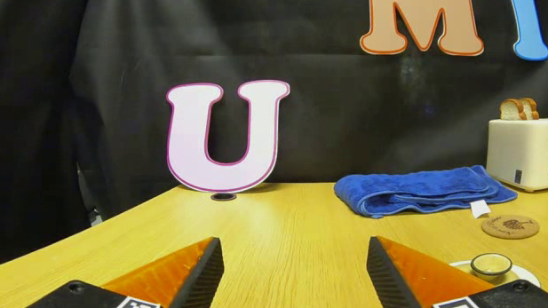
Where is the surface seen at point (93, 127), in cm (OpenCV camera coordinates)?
(-43.7, -5.7, 58.9)

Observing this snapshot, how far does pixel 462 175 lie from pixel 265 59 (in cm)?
54.0

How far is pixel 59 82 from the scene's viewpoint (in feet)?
1.693

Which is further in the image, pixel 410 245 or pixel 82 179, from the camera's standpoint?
pixel 82 179

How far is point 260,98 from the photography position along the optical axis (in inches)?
25.20

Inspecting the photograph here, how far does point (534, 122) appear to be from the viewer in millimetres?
380

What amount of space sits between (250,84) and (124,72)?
1.039 ft

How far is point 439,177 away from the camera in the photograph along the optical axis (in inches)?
20.75

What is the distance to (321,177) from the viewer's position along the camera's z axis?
673mm

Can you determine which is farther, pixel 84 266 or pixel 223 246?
pixel 223 246

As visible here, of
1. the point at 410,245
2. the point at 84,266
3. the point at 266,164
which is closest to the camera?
the point at 84,266

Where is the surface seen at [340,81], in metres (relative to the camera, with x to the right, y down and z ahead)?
(0.154, -0.189, 0.623)

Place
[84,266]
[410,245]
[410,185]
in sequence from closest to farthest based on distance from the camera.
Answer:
[84,266]
[410,245]
[410,185]

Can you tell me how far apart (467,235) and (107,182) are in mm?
740

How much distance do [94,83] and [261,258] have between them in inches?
22.99

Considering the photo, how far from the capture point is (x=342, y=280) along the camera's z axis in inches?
10.13

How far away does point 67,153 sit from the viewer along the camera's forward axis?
22.00 inches

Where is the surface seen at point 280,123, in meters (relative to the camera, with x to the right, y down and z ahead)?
(0.014, -0.079, 0.654)

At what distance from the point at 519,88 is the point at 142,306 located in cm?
88.8

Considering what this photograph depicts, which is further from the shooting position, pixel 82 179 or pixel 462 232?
pixel 82 179

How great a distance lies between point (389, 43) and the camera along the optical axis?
0.583 metres

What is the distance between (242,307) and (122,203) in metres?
0.551

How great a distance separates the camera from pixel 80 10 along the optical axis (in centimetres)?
51.4
